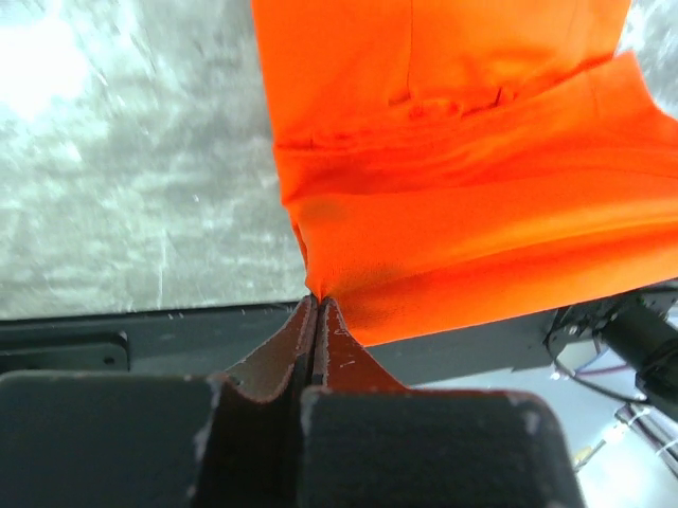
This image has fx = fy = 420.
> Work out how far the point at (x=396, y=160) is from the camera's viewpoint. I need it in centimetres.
23.4
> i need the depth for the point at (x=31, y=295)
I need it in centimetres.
23.1
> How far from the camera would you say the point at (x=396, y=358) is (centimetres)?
38.1
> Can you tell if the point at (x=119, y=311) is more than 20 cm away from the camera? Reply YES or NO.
YES.
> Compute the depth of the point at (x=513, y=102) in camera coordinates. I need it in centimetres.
24.7
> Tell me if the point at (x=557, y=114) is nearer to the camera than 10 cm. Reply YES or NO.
NO.
